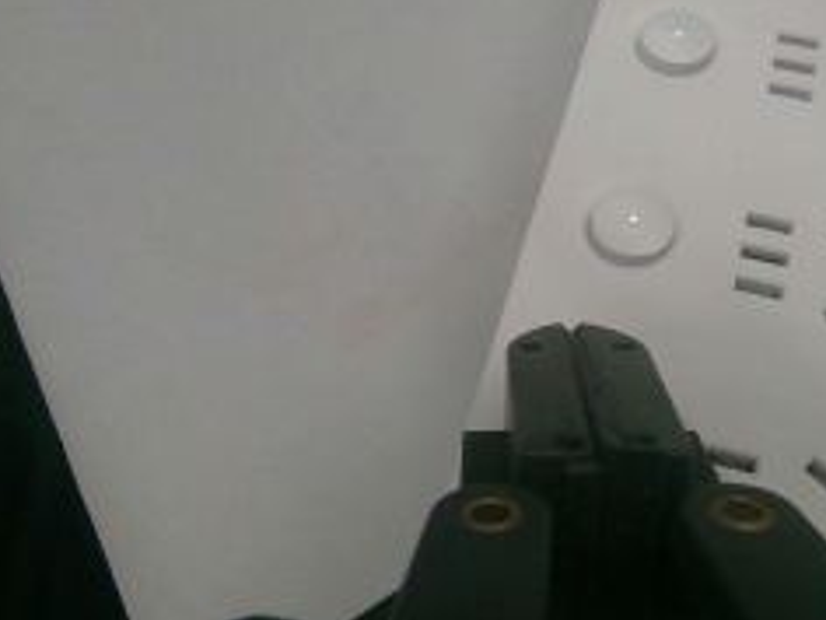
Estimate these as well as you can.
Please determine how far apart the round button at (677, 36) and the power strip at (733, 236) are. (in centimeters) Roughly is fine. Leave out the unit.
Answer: 4
